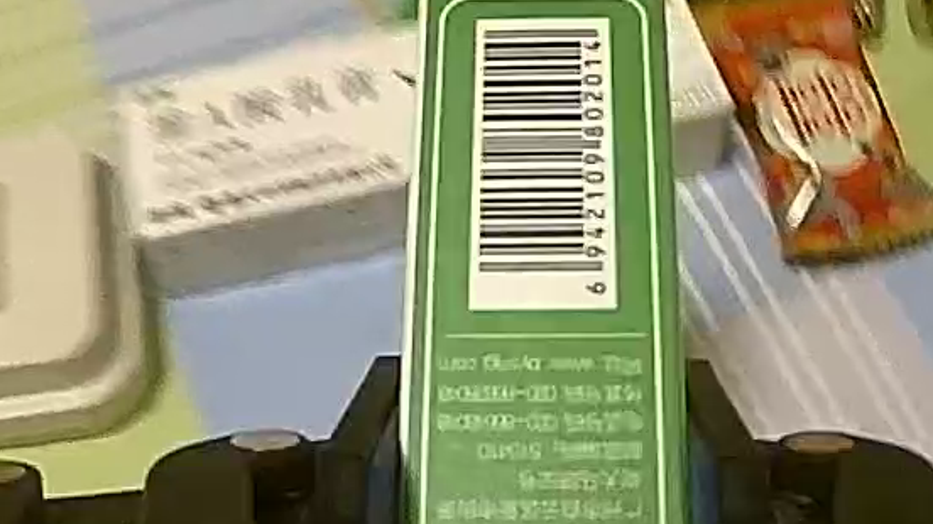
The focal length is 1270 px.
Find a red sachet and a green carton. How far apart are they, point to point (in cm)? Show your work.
Red sachet: at (825, 132), depth: about 27.0 cm
Green carton: at (540, 310), depth: about 12.1 cm
Difference in the image plane: about 6.2 cm
Depth difference = 27.0 - 12.1 = 14.9 cm
Distance = sqrt(difference in the image plane^2 + depth difference^2) = sqrt(6.2^2 + 14.9^2) = 16.1 cm
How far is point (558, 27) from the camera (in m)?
0.136
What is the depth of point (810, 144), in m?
0.268
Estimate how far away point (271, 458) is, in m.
0.103
